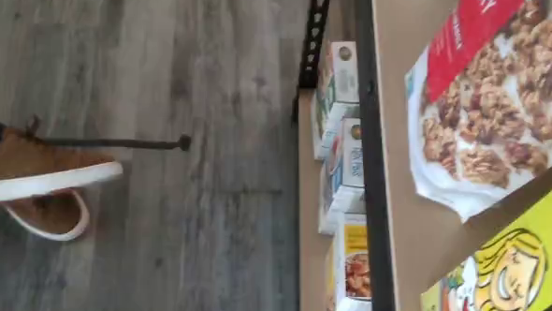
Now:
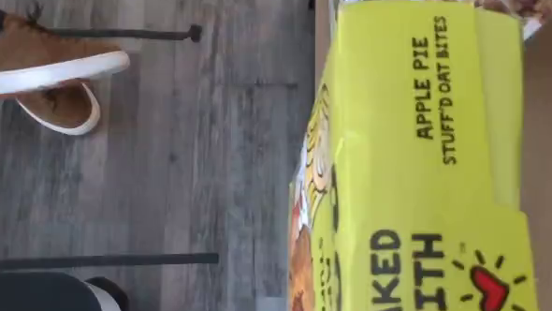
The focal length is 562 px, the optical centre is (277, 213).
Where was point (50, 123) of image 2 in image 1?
[39, 229]
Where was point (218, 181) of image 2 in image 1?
[204, 285]
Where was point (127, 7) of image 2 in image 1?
[119, 118]
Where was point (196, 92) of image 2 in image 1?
[184, 198]
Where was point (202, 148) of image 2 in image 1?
[189, 253]
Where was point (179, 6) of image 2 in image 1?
[169, 118]
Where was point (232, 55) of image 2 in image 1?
[219, 164]
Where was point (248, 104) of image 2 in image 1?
[234, 210]
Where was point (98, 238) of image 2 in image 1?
out of view
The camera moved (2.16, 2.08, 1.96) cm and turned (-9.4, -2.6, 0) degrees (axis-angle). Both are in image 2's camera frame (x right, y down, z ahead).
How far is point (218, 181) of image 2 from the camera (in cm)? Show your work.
In image 1: (204, 285)
Lens distortion: small
Corrected for the turn = (204, 285) rotated by (9.4, 2.6, 0) degrees = (230, 192)
Shift in x = 230 - 218 = 12 px
Pixels from centre = 230 - 277 = -47 px
Depth = (focal length * move right - pixels from centre * move ahead) / shift = (562 * 2.16 - (-47) * 1.96) / 12 = (1213.92 - (-92.12)) / 12 = 1306.04 / 12 = 108.8 cm
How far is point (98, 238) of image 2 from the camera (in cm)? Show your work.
In image 1: out of view, so can't triangulate
Estimated depth: about 104.6 cm
